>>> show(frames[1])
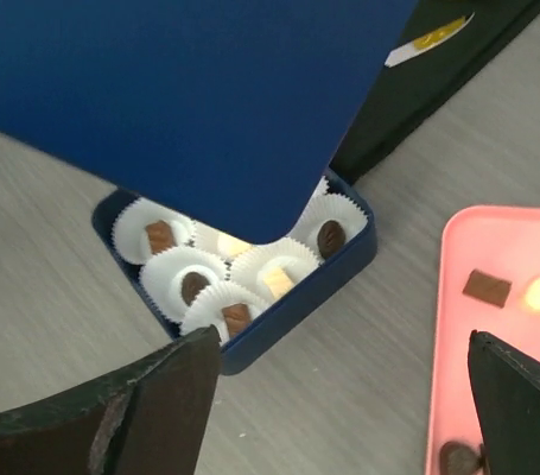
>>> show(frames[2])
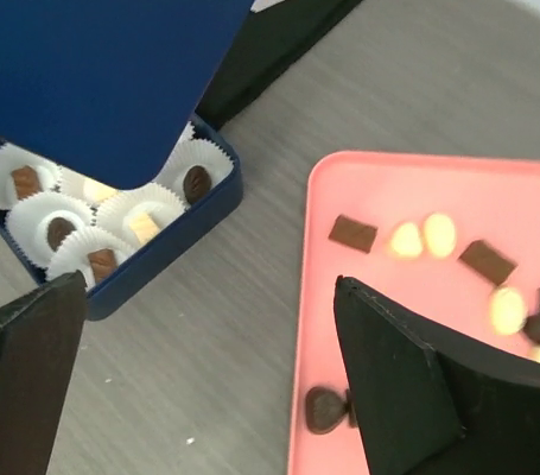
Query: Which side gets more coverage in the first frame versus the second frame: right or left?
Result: left
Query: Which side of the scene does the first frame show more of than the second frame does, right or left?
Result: left
